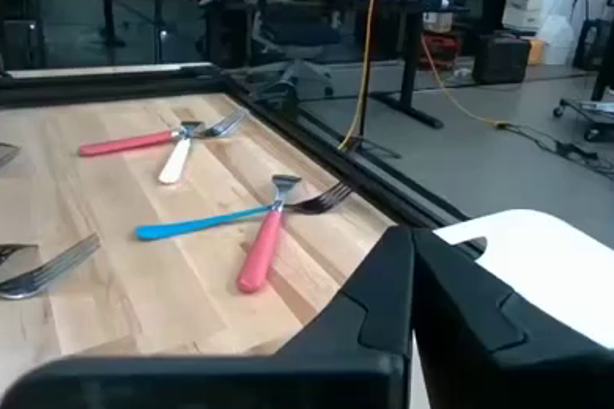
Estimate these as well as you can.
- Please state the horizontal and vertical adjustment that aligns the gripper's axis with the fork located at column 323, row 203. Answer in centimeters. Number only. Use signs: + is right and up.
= [-5.1, -15.2]
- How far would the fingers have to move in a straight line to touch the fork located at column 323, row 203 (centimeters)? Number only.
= 37.7
